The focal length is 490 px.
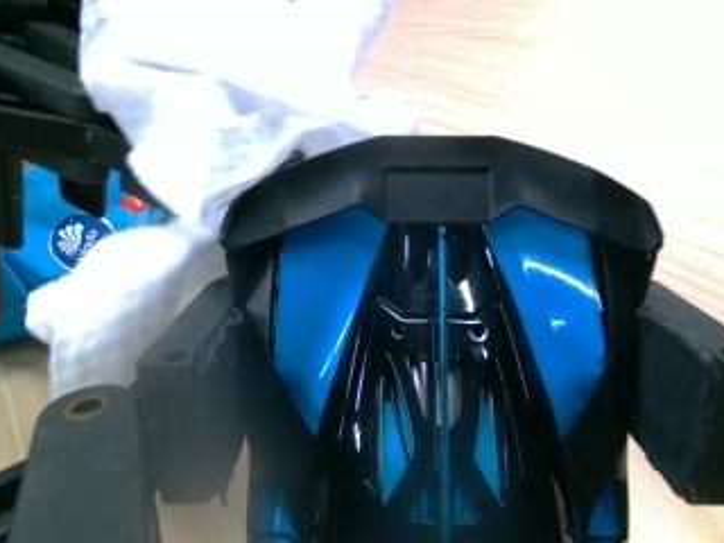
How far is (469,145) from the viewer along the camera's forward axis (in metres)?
0.072

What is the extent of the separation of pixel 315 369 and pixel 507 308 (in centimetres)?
3.0

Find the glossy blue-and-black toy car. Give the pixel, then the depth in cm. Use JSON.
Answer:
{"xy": [442, 374], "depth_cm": 7.5}

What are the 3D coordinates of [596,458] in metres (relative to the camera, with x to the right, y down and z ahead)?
(0.035, 0.028, 0.072)

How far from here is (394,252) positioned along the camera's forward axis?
0.252 ft

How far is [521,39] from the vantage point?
0.383m

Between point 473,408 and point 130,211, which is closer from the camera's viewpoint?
point 473,408

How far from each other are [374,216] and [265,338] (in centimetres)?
2.5

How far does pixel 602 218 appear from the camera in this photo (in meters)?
0.071

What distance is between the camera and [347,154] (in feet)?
0.247

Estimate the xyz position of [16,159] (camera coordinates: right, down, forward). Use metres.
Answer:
(-0.082, -0.027, 0.119)

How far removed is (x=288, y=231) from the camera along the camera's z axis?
0.077 m

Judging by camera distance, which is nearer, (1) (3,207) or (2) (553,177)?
(2) (553,177)

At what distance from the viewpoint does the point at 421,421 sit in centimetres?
7.6

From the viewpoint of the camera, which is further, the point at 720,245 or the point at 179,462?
the point at 720,245

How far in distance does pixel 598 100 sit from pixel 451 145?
27.6 cm

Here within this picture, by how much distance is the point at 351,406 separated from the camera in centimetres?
7.7

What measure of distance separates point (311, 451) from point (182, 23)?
0.281 feet
